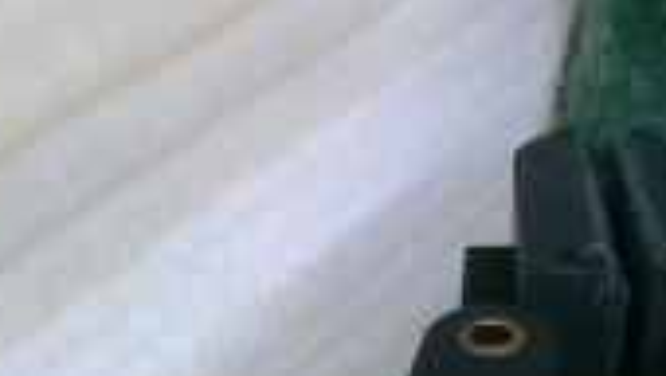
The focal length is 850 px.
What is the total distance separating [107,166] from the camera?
14.0 centimetres

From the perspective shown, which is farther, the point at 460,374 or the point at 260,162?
the point at 260,162

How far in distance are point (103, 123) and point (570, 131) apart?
7.3 cm

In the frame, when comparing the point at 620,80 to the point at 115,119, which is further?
the point at 115,119

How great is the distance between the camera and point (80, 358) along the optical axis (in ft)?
0.421

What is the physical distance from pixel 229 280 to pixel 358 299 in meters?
0.019

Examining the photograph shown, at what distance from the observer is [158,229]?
0.135 m

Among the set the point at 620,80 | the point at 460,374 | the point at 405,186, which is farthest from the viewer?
the point at 405,186

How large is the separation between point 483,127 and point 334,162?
2.5cm

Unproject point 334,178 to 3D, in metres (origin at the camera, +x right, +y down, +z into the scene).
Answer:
(0.001, -0.002, 0.136)

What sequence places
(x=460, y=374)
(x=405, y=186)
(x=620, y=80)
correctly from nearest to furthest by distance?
1. (x=460, y=374)
2. (x=620, y=80)
3. (x=405, y=186)

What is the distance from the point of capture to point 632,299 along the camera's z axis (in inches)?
3.13

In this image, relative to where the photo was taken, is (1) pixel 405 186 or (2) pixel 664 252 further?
(1) pixel 405 186

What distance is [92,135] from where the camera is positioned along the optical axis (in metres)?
0.142

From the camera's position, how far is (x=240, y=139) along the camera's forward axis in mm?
140

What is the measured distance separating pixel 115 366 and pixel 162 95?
43 mm

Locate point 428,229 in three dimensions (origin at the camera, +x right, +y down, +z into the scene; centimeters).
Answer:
(1.5, 0.6, 13.2)

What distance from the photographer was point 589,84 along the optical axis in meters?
0.110

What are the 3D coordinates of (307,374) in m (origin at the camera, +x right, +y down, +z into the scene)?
(-0.003, 0.026, 0.125)

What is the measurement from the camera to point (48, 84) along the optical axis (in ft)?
0.479

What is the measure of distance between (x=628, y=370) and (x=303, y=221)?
0.064m

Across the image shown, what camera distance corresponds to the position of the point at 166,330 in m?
0.129
